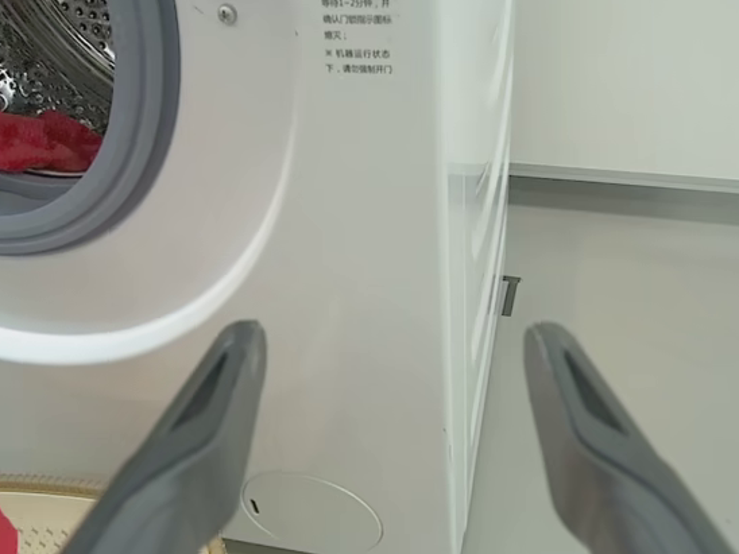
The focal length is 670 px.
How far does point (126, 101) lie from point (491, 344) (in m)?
0.450

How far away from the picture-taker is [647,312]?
2.431 feet

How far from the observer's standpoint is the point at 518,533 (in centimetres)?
53.7

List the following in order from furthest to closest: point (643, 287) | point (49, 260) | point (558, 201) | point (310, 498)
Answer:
1. point (558, 201)
2. point (643, 287)
3. point (310, 498)
4. point (49, 260)

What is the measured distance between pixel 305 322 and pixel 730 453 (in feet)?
1.467

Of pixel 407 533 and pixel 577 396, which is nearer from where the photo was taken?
pixel 577 396

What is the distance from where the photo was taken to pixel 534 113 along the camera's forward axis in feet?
2.768

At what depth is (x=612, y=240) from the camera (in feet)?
2.806

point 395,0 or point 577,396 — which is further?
point 395,0

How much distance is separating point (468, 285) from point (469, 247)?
28 mm

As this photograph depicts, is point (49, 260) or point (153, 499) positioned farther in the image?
point (49, 260)

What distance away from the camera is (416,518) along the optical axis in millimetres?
443

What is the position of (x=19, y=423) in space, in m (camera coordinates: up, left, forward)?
(-0.108, 0.256, 0.479)

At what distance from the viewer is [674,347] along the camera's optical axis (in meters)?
0.696

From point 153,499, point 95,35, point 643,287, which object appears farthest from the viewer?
point 643,287

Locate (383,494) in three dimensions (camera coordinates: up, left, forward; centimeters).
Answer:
(-14.2, -0.9, 43.2)

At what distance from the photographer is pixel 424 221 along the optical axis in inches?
11.69

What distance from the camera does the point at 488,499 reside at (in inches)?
22.21

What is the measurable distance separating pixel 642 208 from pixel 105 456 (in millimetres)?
744

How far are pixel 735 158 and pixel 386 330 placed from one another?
2.183 feet

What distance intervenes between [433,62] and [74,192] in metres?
0.210

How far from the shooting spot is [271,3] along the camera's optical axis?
0.268 meters

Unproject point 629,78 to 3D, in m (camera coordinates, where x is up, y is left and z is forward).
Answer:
(0.236, -0.308, 0.786)
